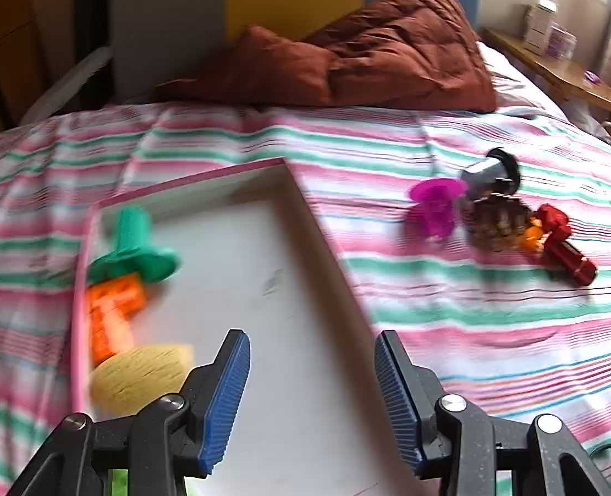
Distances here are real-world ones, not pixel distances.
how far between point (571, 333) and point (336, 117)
37.1 cm.

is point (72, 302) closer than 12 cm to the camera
No.

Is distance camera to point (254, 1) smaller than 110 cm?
Yes.

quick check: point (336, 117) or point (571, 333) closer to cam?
Point (571, 333).

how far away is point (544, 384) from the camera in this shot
19.9 cm.

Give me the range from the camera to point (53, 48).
92.5 cm.

